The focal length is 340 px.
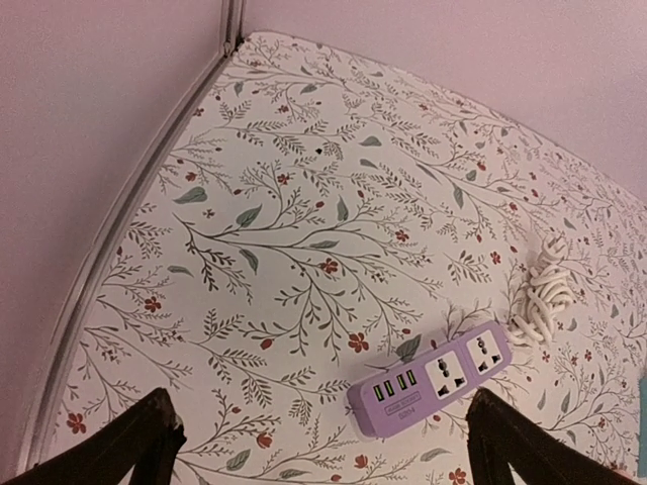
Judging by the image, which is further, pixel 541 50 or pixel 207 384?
pixel 541 50

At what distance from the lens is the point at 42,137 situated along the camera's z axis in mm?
195

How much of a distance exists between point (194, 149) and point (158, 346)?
0.21 metres

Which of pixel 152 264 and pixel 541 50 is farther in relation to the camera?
pixel 541 50

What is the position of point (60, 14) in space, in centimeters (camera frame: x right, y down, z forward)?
(-18.2, -15.5, 15.8)

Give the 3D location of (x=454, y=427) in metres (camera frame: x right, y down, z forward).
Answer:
(0.124, 0.176, 0.269)

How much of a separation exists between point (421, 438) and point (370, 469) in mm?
54

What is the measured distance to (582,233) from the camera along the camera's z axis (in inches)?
17.86

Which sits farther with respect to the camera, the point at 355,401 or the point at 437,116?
the point at 437,116

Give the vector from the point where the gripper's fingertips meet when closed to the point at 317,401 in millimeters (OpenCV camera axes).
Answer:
(-2, 81, 166)

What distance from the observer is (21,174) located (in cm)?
18.2

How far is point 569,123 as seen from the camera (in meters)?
0.52

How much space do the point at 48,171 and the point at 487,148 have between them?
556 millimetres

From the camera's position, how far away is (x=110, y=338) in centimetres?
24.0

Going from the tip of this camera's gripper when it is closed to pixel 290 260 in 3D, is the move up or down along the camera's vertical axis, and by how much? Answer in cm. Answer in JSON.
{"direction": "up", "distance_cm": 3.1}

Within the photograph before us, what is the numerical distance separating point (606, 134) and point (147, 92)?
79.5cm

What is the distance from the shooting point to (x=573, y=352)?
1.112ft

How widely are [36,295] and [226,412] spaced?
0.631ft

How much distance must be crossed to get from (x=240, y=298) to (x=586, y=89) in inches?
25.82

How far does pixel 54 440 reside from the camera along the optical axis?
0.608ft

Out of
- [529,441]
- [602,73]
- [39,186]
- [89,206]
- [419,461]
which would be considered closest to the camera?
[529,441]

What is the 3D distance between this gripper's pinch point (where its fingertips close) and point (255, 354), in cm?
18.7

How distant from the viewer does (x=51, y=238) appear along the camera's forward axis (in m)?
0.23

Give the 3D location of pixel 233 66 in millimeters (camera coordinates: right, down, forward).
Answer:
(-124, -242, 438)

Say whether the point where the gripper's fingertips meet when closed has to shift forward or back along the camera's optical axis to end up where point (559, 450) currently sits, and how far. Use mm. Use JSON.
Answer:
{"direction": "back", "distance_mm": 38}

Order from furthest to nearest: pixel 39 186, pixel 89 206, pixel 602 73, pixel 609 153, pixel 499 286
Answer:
pixel 609 153
pixel 602 73
pixel 499 286
pixel 89 206
pixel 39 186

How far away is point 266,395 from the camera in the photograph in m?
0.25
